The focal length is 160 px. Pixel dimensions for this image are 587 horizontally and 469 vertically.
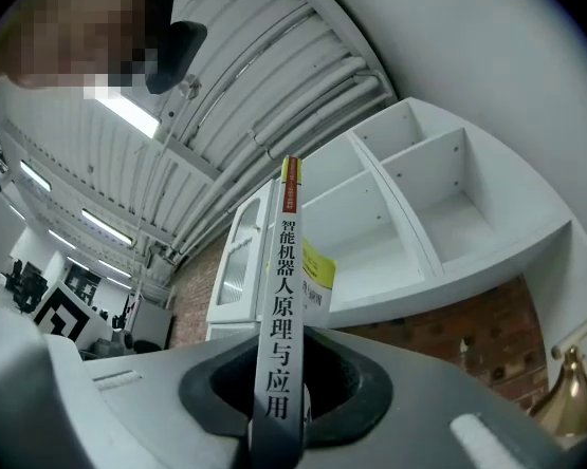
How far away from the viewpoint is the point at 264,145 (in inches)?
51.02

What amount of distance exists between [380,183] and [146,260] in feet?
16.01

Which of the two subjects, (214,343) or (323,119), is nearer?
(214,343)

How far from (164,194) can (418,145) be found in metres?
2.91

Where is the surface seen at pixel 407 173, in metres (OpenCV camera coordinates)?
(0.312, -0.170, 0.377)

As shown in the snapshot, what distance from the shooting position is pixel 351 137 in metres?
0.54

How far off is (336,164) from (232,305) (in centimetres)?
71.0

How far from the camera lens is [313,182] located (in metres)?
0.77

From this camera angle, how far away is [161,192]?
78.92 inches

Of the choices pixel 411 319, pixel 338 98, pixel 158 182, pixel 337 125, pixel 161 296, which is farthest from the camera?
pixel 161 296

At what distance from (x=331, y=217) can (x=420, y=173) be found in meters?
0.30

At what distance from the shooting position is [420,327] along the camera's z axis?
13.82 inches

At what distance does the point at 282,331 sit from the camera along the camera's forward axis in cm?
6.4

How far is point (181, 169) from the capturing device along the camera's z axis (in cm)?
176.6

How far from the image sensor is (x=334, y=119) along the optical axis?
1083 millimetres

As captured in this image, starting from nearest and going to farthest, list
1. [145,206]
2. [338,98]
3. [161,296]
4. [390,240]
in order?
1. [390,240]
2. [338,98]
3. [145,206]
4. [161,296]

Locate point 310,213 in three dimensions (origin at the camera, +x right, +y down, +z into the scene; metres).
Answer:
(0.055, -0.067, 0.517)

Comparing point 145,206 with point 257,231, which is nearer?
point 257,231

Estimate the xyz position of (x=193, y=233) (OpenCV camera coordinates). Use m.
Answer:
(-1.464, -0.022, 2.112)

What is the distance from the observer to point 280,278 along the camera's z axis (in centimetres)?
7.8

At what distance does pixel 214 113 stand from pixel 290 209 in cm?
188.1

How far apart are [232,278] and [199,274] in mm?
1731

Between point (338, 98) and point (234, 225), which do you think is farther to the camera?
point (338, 98)
